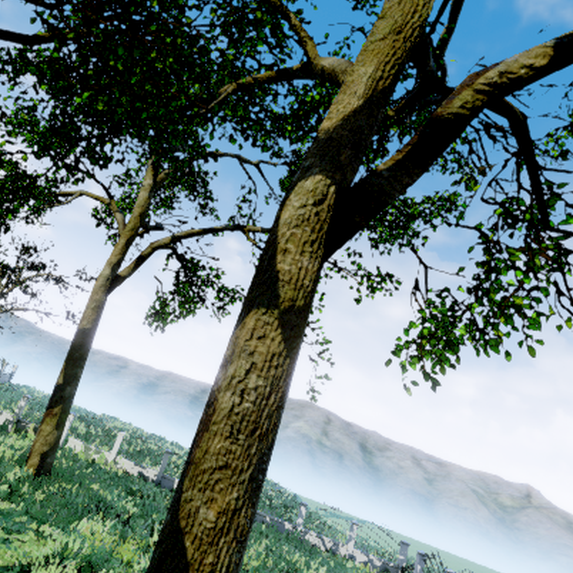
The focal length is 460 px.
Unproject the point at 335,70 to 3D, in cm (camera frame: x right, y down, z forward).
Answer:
(76, -343, 696)

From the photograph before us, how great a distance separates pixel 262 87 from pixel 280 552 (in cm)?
2289

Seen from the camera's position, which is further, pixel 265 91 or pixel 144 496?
pixel 144 496

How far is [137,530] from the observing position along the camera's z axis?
59.3ft

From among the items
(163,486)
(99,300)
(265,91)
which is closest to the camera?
(265,91)

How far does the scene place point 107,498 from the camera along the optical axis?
70.3 feet

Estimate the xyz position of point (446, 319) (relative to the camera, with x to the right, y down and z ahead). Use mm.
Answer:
(3388, 634, 10497)

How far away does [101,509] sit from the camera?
19.2 meters

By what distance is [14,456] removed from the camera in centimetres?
2217

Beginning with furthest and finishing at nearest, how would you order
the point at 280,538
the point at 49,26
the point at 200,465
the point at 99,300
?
the point at 280,538 > the point at 99,300 > the point at 49,26 > the point at 200,465

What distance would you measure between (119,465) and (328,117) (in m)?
28.9

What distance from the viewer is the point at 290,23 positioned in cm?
870

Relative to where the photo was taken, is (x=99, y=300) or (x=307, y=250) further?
(x=99, y=300)

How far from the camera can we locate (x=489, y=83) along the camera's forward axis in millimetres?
5426

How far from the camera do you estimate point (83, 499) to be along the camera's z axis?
19415 millimetres

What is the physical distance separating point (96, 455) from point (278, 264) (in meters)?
28.6

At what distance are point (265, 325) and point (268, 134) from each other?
23.4 ft

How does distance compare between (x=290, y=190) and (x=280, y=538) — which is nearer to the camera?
(x=290, y=190)

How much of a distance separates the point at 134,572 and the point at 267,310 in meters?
14.4

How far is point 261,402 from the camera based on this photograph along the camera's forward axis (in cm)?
462

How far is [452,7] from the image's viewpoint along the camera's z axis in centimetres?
1411

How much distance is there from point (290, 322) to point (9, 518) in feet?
50.9

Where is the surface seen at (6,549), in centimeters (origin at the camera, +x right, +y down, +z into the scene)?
(-780, 718, 1282)
